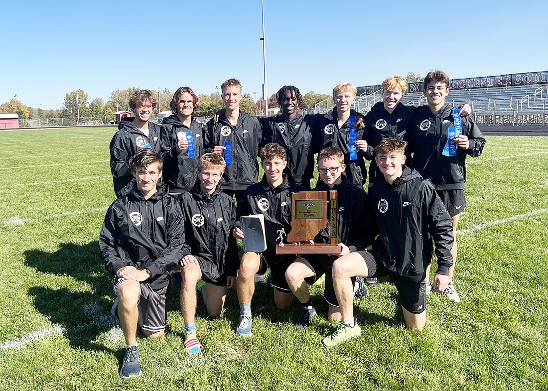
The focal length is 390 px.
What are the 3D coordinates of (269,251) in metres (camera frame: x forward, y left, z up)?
(3.64, 0.04, -0.53)

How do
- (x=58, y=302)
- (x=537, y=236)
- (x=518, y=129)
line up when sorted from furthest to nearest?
(x=518, y=129) > (x=537, y=236) > (x=58, y=302)

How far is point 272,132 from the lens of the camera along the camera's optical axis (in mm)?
4480

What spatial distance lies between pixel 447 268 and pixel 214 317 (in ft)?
6.91

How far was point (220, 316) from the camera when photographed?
143 inches

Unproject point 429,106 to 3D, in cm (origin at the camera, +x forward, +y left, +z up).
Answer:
(390, -157, 90)

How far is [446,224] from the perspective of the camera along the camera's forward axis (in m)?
3.10

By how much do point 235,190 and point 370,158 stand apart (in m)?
1.54

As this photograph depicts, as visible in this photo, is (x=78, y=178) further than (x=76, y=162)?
No

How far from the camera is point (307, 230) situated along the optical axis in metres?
3.28

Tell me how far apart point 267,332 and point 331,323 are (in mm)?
585

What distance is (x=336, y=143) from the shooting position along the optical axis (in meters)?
4.23

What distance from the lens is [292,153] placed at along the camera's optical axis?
441cm

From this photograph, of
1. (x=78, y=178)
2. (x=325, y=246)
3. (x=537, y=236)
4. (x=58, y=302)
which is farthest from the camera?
(x=78, y=178)

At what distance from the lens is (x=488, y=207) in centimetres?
684

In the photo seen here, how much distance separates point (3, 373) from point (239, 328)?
1776mm

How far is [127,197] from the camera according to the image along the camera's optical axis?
10.8 ft

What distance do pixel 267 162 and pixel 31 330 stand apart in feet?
8.46

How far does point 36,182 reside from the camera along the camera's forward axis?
34.4 feet

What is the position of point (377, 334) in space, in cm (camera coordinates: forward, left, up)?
(321, -86, -116)

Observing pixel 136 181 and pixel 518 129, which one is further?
pixel 518 129

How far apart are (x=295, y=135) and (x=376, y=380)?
265 centimetres

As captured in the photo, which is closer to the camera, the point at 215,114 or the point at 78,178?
the point at 215,114
